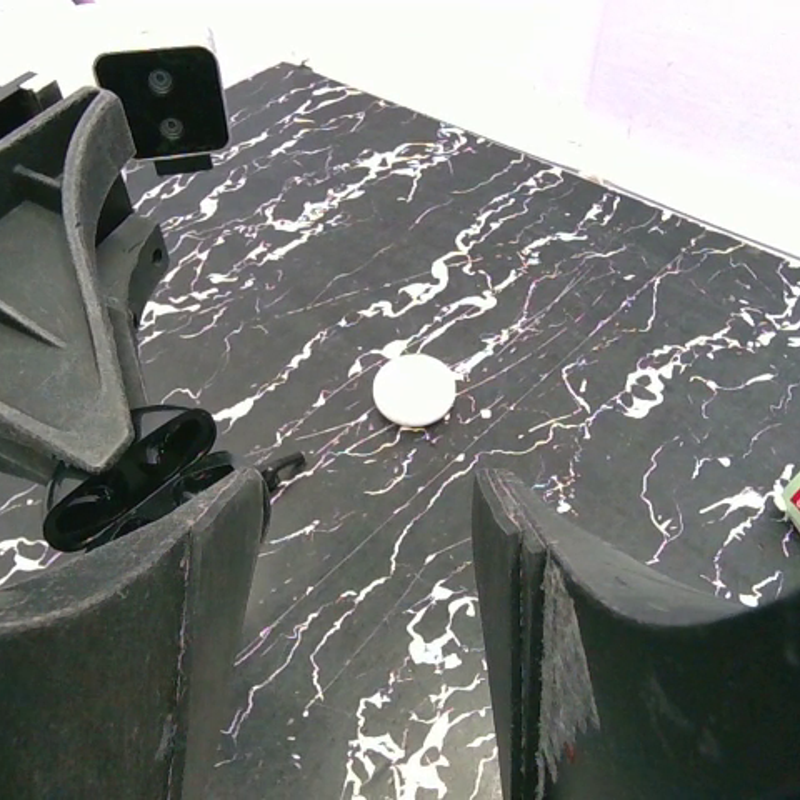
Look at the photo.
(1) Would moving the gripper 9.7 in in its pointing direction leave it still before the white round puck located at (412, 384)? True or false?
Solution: false
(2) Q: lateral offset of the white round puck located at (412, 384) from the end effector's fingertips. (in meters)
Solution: 0.018 m to the right
